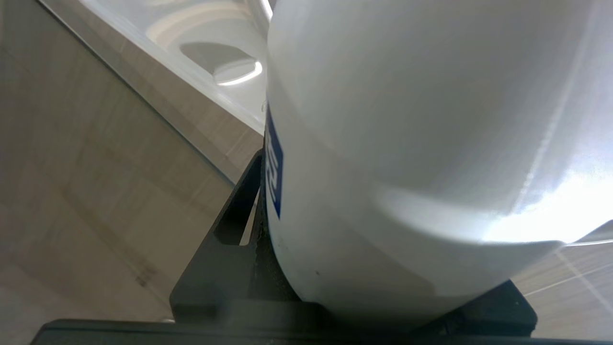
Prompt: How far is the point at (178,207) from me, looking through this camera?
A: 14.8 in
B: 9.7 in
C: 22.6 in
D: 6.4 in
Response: A

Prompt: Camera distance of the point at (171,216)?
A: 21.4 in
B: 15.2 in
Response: B

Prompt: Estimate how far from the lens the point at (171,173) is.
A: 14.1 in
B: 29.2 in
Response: A

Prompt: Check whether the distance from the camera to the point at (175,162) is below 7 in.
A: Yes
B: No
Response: B

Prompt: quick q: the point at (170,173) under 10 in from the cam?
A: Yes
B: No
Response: B

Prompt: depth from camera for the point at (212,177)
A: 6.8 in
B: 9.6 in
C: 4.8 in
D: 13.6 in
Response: D

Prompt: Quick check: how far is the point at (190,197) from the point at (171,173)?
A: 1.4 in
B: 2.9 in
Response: A

